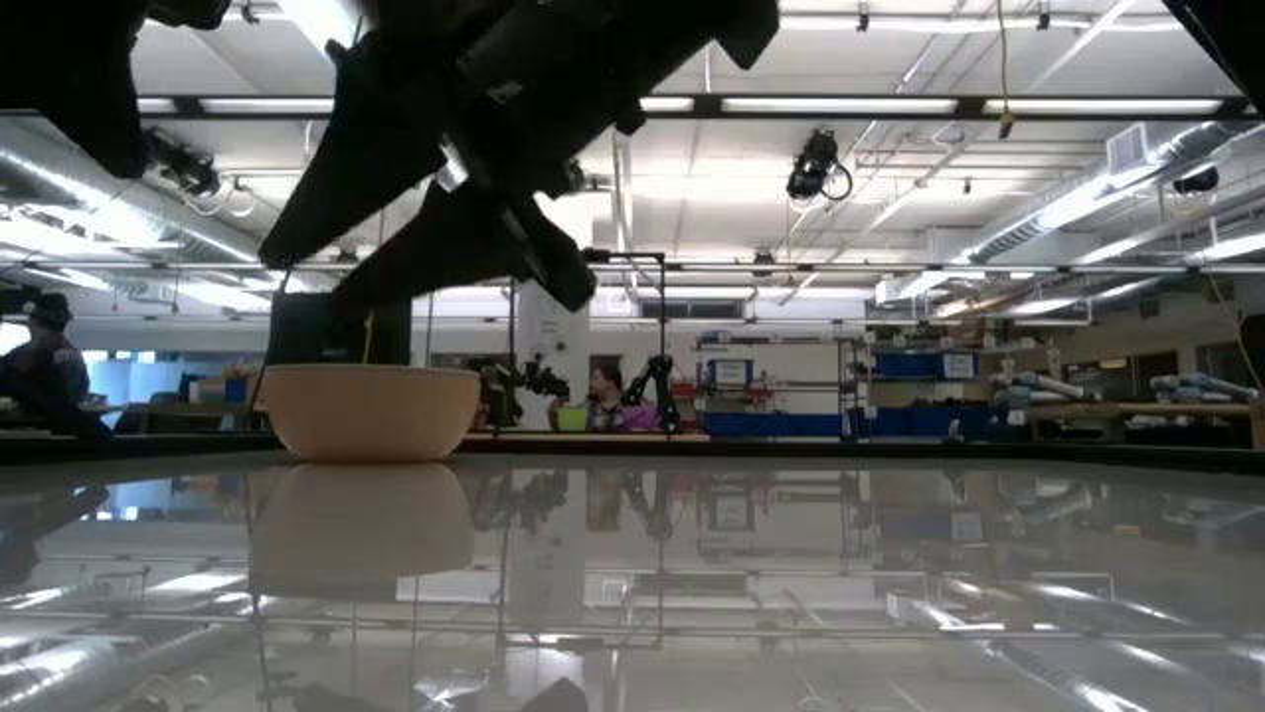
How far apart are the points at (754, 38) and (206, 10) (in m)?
0.290
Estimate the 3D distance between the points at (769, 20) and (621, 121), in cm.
7.1
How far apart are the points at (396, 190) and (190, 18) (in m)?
0.237
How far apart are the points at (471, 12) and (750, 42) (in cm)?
11.4
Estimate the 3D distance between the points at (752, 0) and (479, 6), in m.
0.107
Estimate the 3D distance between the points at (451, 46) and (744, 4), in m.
0.116
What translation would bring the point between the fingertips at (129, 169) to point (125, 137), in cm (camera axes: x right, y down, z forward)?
0.2, -1.2, -0.5
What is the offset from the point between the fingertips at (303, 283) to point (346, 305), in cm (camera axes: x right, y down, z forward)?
1.2, 0.7, 1.1
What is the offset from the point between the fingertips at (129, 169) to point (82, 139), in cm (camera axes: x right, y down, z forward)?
-1.6, -1.1, -0.7
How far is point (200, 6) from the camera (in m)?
0.338
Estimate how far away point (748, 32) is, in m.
0.268
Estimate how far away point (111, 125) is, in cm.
28.1
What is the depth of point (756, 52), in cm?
27.4
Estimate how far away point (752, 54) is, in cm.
27.7
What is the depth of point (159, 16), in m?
0.349
